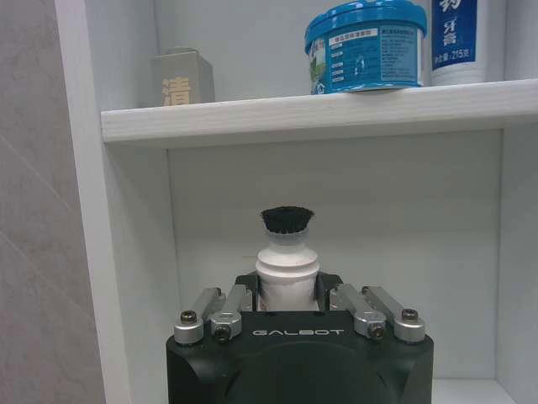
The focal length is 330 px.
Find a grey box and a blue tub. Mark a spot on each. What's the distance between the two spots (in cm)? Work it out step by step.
Grey box: at (183, 78), depth ≈ 21.1 cm
Blue tub: at (365, 45), depth ≈ 16.7 cm
Gap across the image ≈ 10.4 cm
Depth gap = 21.1 − 16.7 = 4.4 cm
Straight-line distance = √(gap across the image² + depth gap²) = √(10.4² + 4.4²) = 11.3 cm
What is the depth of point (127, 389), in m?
0.205
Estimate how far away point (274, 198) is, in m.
0.280
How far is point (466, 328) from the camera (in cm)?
27.5
